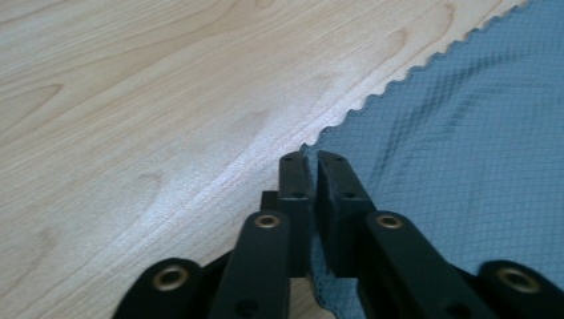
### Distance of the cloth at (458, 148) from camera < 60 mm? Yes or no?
no

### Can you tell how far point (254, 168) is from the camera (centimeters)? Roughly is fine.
12 cm

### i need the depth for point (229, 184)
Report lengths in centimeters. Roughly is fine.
11 cm

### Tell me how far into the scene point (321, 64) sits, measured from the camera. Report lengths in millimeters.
135 mm

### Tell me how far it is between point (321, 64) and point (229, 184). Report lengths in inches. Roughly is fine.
3 in

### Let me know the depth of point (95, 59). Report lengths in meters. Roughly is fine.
0.13 m

